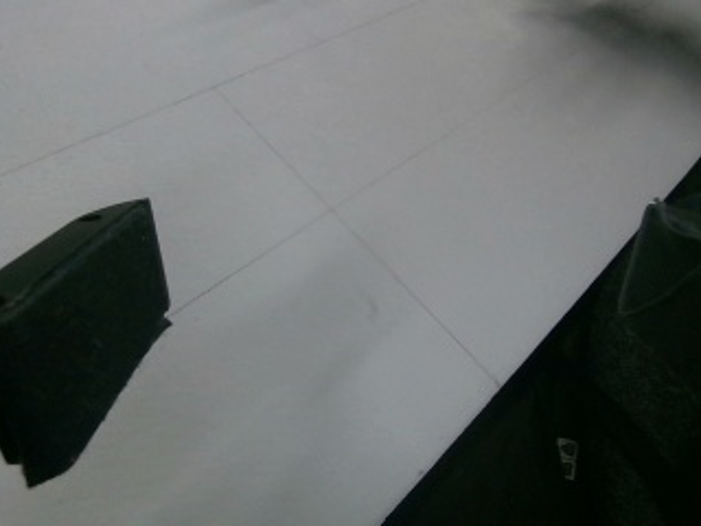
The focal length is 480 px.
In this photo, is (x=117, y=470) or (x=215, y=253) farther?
(x=215, y=253)

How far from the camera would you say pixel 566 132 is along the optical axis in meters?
0.284

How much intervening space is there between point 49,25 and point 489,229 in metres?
0.244

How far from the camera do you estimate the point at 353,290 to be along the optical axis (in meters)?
0.205

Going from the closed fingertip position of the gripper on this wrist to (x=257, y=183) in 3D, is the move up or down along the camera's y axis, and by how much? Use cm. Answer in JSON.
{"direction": "up", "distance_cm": 3.2}

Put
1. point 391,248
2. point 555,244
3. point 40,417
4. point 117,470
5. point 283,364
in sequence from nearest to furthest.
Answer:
point 40,417 < point 117,470 < point 283,364 < point 391,248 < point 555,244

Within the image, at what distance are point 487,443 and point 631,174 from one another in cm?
18.3

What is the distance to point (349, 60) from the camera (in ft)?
0.901

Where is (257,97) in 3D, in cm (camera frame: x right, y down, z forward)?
(-4.8, -8.6, 24.7)

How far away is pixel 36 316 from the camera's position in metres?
0.061

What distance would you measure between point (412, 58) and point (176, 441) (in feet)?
0.797

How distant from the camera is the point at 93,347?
0.236ft

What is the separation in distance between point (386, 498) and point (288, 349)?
6.5 cm

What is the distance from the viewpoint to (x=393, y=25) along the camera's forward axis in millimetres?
298

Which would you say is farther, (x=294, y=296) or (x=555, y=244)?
(x=555, y=244)

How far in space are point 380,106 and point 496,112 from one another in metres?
0.072

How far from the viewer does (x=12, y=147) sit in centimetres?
20.5

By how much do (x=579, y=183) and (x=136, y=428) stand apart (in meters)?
0.249

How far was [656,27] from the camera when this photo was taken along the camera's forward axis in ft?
1.203

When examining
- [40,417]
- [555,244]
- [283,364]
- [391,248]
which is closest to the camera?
[40,417]

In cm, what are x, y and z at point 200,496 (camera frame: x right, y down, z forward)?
(-4.9, 7.7, 15.7)

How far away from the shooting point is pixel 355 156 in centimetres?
24.1

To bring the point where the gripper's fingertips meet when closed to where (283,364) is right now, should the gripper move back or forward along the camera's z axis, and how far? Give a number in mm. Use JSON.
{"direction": "forward", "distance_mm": 76}

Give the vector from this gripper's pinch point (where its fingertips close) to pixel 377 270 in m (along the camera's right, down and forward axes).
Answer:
(0.005, 0.008, 0.104)

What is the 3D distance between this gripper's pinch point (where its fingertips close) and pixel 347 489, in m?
0.104

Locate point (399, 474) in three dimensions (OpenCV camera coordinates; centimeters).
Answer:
(1.8, 7.7, 17.3)
